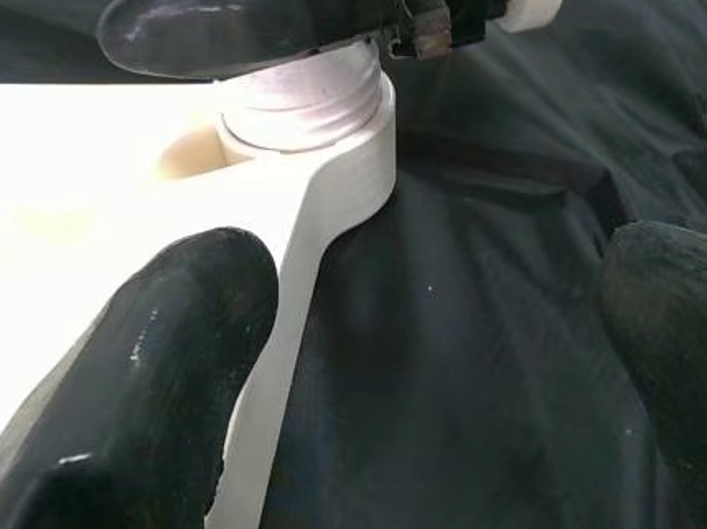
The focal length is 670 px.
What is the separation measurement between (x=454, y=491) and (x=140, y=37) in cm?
11.9

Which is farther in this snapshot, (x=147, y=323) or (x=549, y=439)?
(x=549, y=439)

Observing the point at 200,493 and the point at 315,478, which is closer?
the point at 200,493

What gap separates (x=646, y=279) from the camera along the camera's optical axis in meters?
0.084

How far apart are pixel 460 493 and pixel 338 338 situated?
0.049m

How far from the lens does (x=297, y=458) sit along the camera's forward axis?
159 mm

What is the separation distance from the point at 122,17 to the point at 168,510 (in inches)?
4.44

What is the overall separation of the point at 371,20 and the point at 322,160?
4.5 cm

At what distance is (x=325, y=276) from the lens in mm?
190

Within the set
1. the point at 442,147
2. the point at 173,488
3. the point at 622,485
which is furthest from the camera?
the point at 442,147

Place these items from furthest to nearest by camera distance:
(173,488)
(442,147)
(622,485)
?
(442,147)
(622,485)
(173,488)

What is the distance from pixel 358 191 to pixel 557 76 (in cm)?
9.7

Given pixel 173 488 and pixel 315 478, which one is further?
pixel 315 478

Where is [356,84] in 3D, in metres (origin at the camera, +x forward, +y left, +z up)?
(0.172, -0.001, 0.047)

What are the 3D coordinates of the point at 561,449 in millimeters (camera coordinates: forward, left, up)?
(150, -46, -41)

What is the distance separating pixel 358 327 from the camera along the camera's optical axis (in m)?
0.176

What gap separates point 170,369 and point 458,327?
0.382 feet

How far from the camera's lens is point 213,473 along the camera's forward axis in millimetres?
79

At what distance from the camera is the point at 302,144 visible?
17.7cm

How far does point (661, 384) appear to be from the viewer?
3.17 inches

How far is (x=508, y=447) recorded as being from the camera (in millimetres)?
152

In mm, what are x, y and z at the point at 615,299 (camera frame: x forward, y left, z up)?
(93, -37, -5)

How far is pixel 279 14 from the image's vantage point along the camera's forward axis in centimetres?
13.6
